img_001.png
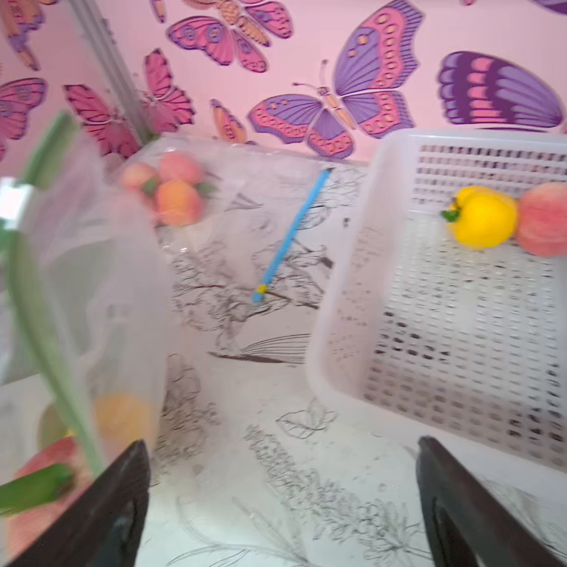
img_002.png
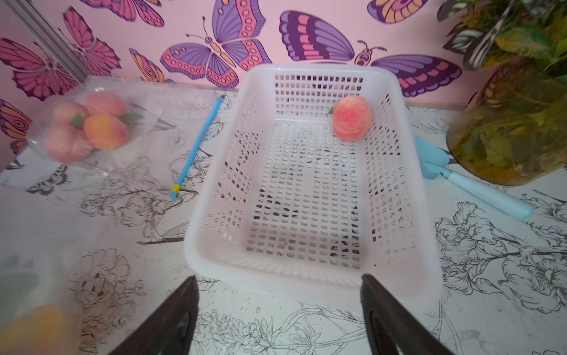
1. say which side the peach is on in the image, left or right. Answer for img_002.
Left
